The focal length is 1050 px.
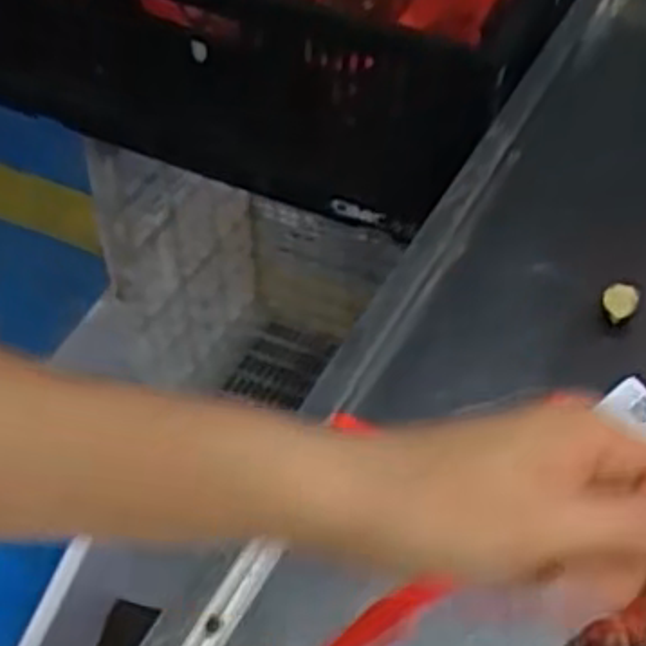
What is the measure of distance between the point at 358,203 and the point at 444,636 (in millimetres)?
573

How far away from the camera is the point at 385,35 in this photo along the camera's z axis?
90.9 centimetres

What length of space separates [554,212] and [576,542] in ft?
2.327

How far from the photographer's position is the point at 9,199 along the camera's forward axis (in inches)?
74.81

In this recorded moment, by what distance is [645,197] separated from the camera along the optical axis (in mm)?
937

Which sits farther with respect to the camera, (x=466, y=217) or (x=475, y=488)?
(x=466, y=217)

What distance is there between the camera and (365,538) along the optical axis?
0.984ft

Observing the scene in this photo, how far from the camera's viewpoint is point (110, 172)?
3.998ft

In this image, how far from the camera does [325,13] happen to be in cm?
90.2

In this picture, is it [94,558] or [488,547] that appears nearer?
[488,547]

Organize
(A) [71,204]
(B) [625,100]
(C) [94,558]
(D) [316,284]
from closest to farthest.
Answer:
(B) [625,100]
(C) [94,558]
(D) [316,284]
(A) [71,204]

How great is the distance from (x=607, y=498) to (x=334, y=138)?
0.732 metres

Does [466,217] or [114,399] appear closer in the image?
[114,399]

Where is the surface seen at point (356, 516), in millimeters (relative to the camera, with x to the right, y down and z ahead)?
(9, 56, 297)

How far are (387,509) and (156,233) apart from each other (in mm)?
1118

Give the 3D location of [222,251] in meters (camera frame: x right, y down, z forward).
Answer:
(-0.150, -0.103, 1.569)

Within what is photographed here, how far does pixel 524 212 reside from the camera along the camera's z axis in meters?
0.962

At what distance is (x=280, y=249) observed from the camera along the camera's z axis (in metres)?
1.601

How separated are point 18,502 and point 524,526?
165mm

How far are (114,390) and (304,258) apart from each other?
49.80 inches

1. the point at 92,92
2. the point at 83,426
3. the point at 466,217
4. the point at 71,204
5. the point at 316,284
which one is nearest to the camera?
the point at 83,426

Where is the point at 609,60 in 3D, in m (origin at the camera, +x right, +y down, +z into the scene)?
(0.226, -0.206, 0.889)

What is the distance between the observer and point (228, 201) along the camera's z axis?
1.526 meters
